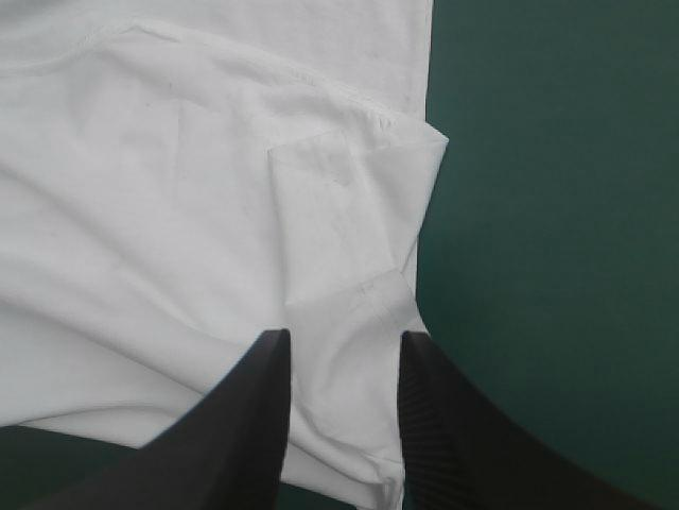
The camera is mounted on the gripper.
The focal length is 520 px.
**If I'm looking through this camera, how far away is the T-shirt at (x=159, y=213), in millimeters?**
321 mm

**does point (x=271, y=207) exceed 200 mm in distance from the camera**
yes

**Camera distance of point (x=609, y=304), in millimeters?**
285 mm

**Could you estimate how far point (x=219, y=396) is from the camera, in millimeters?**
88 mm

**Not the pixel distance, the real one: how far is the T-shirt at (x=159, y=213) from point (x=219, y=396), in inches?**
9.9 in

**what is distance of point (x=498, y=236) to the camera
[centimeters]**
29.6 cm

